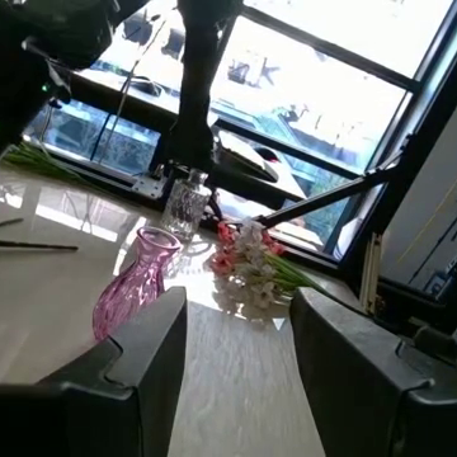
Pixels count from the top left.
<question>How far ahead of the fingertips, along the approach axis, is the vase near column 135, row 282?
Options: 0.240m | 0.832m | 0.447m</question>
<answer>0.240m</answer>
<question>Sideways distance, fingertips to the vase near column 135, row 282?
Options: right 0.066m | left 0.066m</question>
<answer>left 0.066m</answer>
